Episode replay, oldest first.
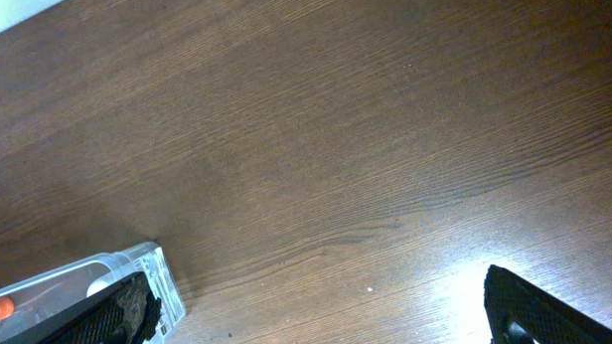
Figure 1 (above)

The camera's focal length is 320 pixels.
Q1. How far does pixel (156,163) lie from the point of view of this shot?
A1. 405 mm

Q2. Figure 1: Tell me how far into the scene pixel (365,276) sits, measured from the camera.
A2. 389 mm

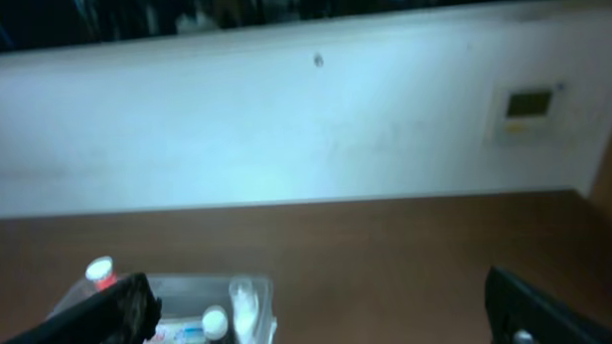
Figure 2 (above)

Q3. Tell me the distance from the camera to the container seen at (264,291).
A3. 464 mm

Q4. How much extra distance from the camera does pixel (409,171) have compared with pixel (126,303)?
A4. 657 mm

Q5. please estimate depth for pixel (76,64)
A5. 645 mm

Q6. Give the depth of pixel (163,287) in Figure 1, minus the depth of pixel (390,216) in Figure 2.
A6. -336 mm

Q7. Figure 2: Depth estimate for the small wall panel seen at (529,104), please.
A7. 634 mm

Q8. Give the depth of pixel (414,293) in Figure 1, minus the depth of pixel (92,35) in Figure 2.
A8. -230 mm

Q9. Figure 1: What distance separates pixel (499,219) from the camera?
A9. 371 mm

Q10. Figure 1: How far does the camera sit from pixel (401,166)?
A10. 378 mm

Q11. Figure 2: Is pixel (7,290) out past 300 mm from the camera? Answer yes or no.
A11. Yes

